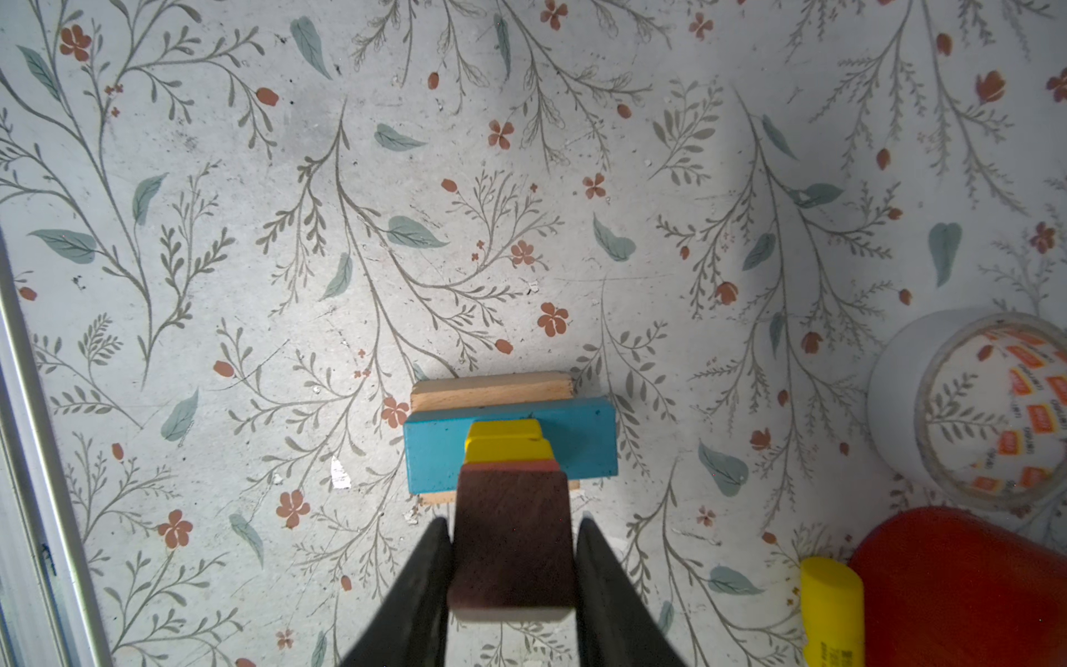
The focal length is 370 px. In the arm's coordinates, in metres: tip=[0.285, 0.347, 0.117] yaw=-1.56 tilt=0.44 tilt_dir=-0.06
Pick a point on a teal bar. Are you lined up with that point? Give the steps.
Teal bar: at (439, 456)
Spot straight below the gripper: (510, 538)
Gap right in the image ~ -0.028 m
Gap up in the image ~ -0.003 m
Image right, in the arm's axes = (cos(yaw), sin(yaw)) = (cos(-1.56), sin(-1.56)) = (0.011, -1.000)
Image up, in the arm's axes = (-sin(yaw), cos(yaw)) = (1.000, 0.011)
Move = gap right * image right + gap up * image up = -0.028 * (0.011, -1.000) + (-0.003) * (1.000, 0.011) = (-0.003, 0.028) m
New position = tip + move = (0.285, 0.347) + (-0.003, 0.028) = (0.282, 0.375) m
Length of the move = sqrt((-0.003)**2 + 0.028**2) = 0.028 m
Lined up (within 0.02 m)? 0.028 >= 0.02, so no
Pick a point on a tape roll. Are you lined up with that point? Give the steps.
Tape roll: at (901, 404)
Spot straight below the gripper: (510, 538)
Gap right in the image ~ 0.199 m
Gap up in the image ~ 0.010 m
Image right, in the arm's axes = (cos(yaw), sin(yaw)) = (cos(-1.56), sin(-1.56)) = (0.011, -1.000)
Image up, in the arm's axes = (-sin(yaw), cos(yaw)) = (1.000, 0.011)
Move = gap right * image right + gap up * image up = 0.199 * (0.011, -1.000) + 0.010 * (1.000, 0.011) = (0.012, -0.199) m
New position = tip + move = (0.285, 0.347) + (0.012, -0.199) = (0.297, 0.148) m
Length of the move = sqrt(0.012**2 + (-0.199)**2) = 0.199 m
Lined up (within 0.02 m)? 0.199 >= 0.02, so no
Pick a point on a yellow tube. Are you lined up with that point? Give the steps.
Yellow tube: at (831, 612)
Spot straight below the gripper: (510, 538)
Gap right in the image ~ 0.162 m
Gap up in the image ~ -0.087 m
Image right, in the arm's axes = (cos(yaw), sin(yaw)) = (cos(-1.56), sin(-1.56)) = (0.011, -1.000)
Image up, in the arm's axes = (-sin(yaw), cos(yaw)) = (1.000, 0.011)
Move = gap right * image right + gap up * image up = 0.162 * (0.011, -1.000) + (-0.087) * (1.000, 0.011) = (-0.085, -0.163) m
New position = tip + move = (0.285, 0.347) + (-0.085, -0.163) = (0.200, 0.184) m
Length of the move = sqrt((-0.085)**2 + (-0.163)**2) = 0.184 m
Lined up (within 0.02 m)? 0.184 >= 0.02, so no
